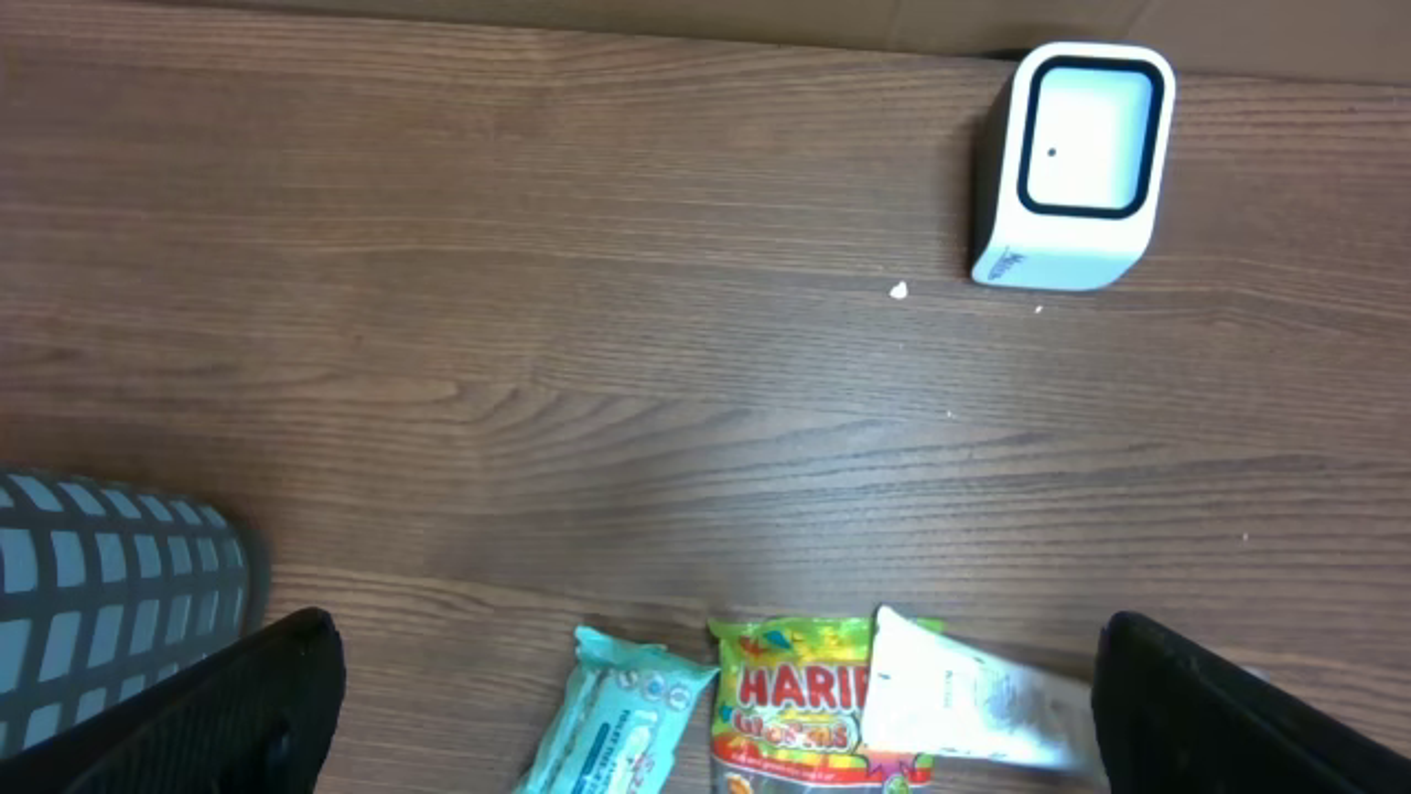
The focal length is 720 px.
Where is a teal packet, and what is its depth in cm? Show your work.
Position in the image: (605, 753)
Edge pixels: (560, 708), (673, 752)
Size in the image = √((673 − 560)² + (752 − 708)²) = 121 px
Actual size ≈ 6.7 cm
Distance from the camera = focal length × actual size ÷ size in the image = 720 × 6.7 ÷ 121 = 39.9 cm
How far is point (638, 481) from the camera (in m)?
0.448
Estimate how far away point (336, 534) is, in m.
0.446
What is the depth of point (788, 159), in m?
0.480
